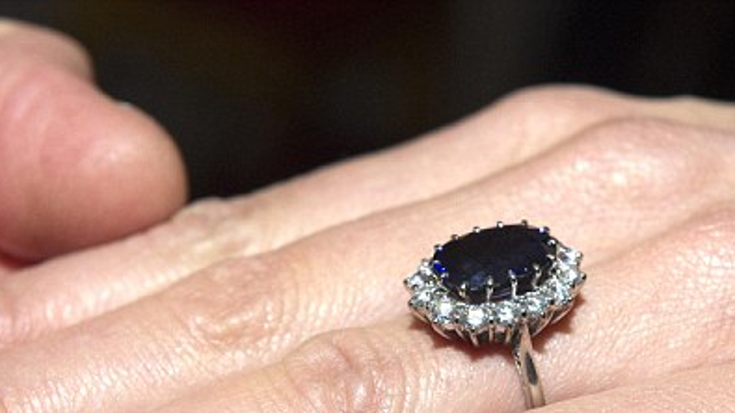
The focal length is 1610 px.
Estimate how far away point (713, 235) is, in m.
0.178
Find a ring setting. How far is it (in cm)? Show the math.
Position in the image: (497, 289)
Endpoints: (404, 283), (577, 291)
Size in pixels = √((577 − 404)² + (291 − 283)²) = 173 px
Physical size ≈ 1.8 cm
Depth = focal length × physical size / size in pixels = 1610 × 1.8 / 173 = 16.8 cm
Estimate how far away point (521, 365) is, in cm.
16.8
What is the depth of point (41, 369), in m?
0.173
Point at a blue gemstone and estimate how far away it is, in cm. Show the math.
Position in the image: (494, 263)
Endpoints: (434, 270), (553, 252)
Size in pixels = √((553 − 434)² + (270 − 252)²) = 120 px
Physical size ≈ 1.3 cm
Depth = focal length × physical size / size in pixels = 1610 × 1.3 / 120 = 17.4 cm
